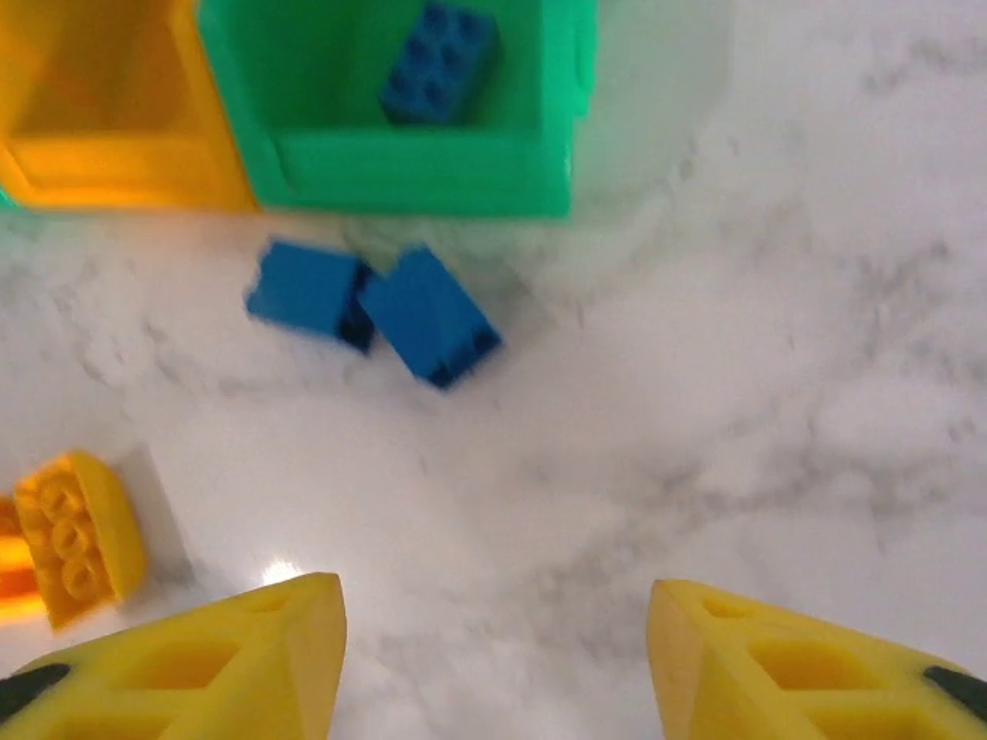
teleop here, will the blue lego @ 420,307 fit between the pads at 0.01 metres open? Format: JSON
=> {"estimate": false}
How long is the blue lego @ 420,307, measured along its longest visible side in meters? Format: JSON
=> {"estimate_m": 0.046}
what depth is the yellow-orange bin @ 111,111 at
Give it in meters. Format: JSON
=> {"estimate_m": 0.292}
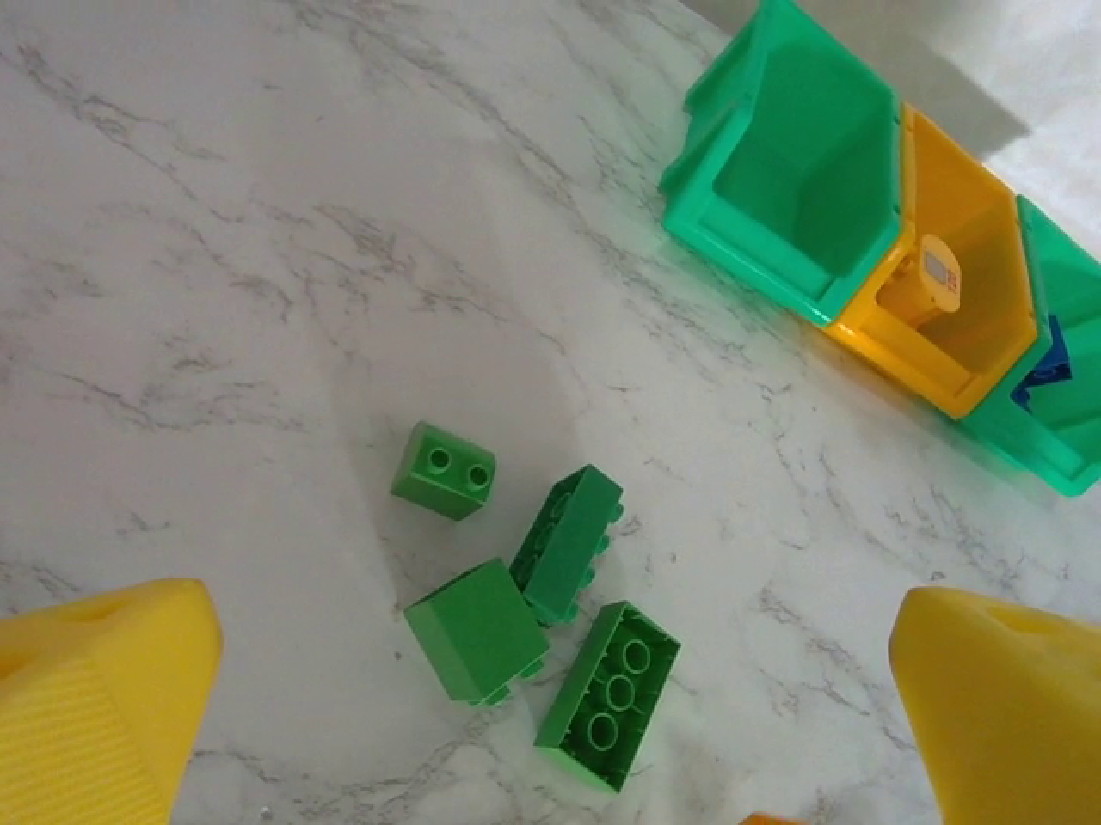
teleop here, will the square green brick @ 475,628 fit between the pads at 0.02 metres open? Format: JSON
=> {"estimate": false}
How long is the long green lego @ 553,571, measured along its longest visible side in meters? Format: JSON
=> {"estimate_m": 0.064}
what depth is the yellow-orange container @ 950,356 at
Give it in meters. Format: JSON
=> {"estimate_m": 0.459}
